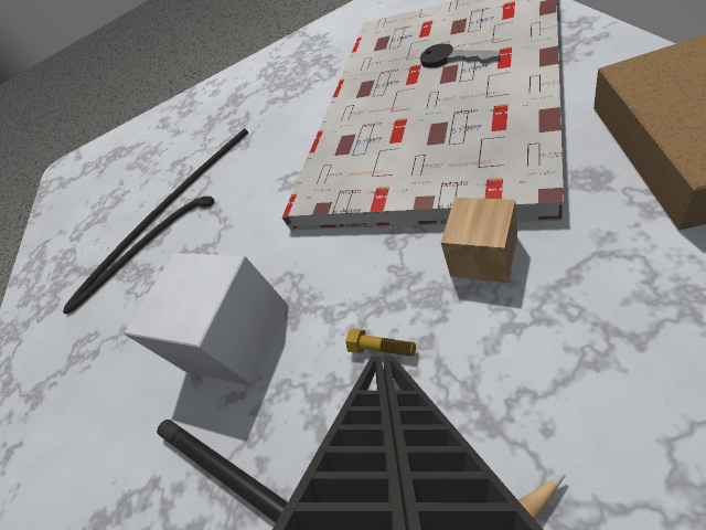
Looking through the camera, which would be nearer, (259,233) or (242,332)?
(242,332)

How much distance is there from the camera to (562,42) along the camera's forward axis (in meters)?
0.26

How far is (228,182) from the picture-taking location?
0.29 metres

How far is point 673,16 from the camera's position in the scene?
243 mm

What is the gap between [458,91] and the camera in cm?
24.6

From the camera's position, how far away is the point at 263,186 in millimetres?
276

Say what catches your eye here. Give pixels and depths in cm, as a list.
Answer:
- pen (223, 470): 16.3 cm
- cube (480, 239): 16.5 cm
- book (439, 122): 23.5 cm
- bolt (377, 343): 17.3 cm
- key (449, 54): 26.4 cm

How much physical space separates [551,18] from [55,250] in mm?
374

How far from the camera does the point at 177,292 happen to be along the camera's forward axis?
17.9 cm

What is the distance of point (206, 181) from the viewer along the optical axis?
302 millimetres

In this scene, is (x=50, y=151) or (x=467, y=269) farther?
(x=50, y=151)

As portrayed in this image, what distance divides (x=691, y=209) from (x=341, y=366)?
146 millimetres

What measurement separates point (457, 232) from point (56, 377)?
22.9 cm

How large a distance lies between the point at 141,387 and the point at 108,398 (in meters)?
0.02

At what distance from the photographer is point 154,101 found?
7.540 feet

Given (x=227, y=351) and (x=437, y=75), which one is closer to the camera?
(x=227, y=351)

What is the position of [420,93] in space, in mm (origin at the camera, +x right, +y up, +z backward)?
(41, 104, -257)

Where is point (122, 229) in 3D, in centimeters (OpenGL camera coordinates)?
(-16.4, 2.6, -30.3)
